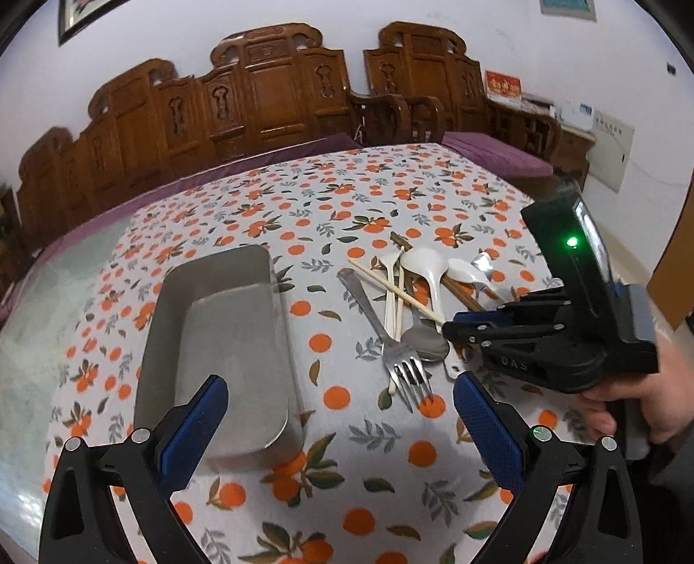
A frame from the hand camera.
[INFO] d_depth(point x=141, y=238, point x=193, y=307): 157 millimeters.
[INFO] d_depth(point x=342, y=264, point x=275, y=526): 199 millimeters.
[INFO] d_depth(point x=416, y=472, point x=554, y=216): 52 millimeters.
[INFO] range to point x=347, y=504: 146 millimeters.
[INFO] spatial distance point x=347, y=504 to point x=193, y=307: 262 millimeters.
[INFO] true distance point x=275, y=526 to point x=554, y=216: 254 millimeters.
[INFO] point x=141, y=238 to point x=416, y=472 straight line: 590 millimeters.
